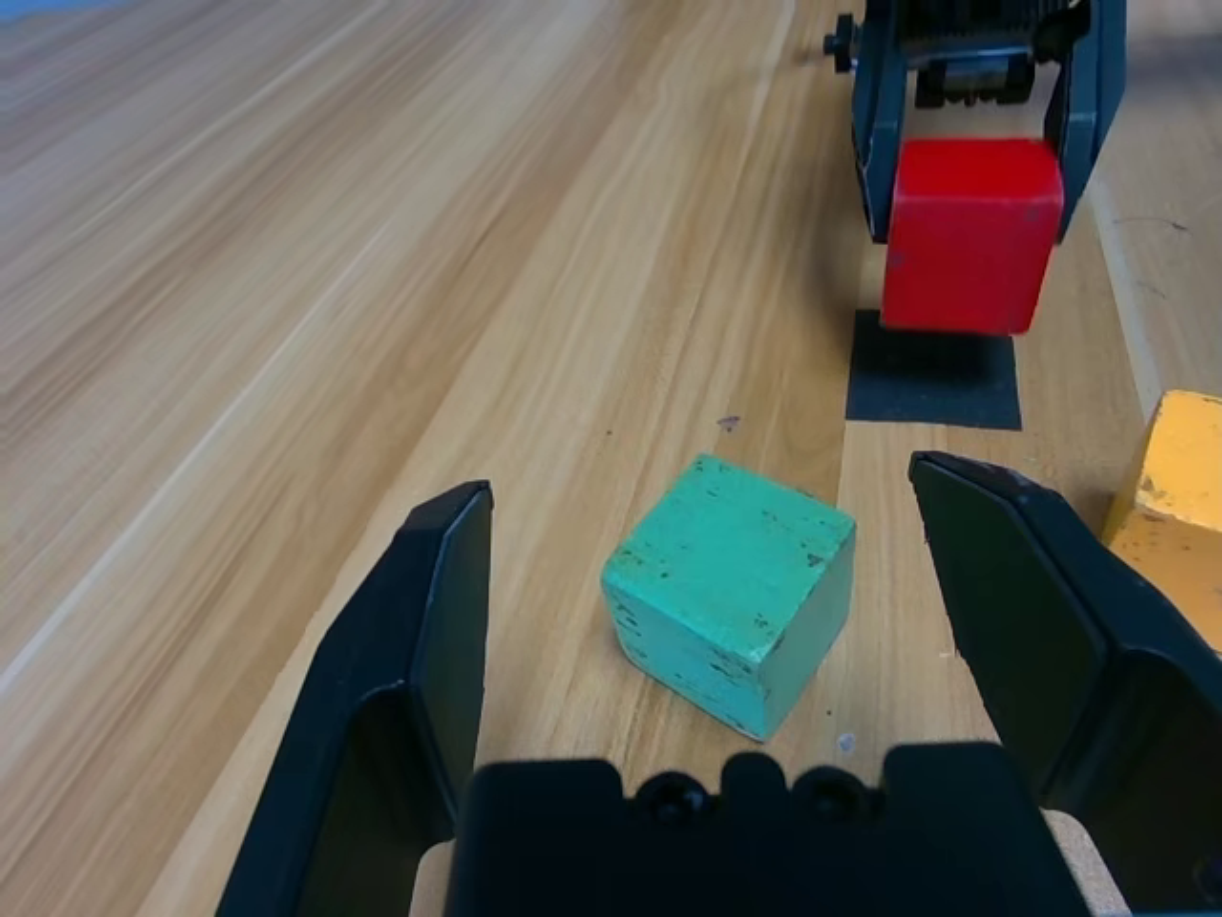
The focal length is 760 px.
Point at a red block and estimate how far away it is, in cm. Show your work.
Pixel: (978, 205)
Opposite edges: (966, 332), (982, 139)
Span in the image = sqrt((982 - 966)**2 + (332 - 139)**2) = 194 px
Actual span ~ 5.4 cm
Depth = focal length * actual span / span in the image = 760 * 5.4 / 194 = 21.2 cm
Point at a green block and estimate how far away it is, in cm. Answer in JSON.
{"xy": [728, 587], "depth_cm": 16.0}
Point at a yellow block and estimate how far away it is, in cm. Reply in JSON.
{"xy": [1165, 524], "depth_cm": 15.7}
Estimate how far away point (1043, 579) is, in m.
0.09
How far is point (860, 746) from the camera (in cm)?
17.1
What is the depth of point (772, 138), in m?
0.36
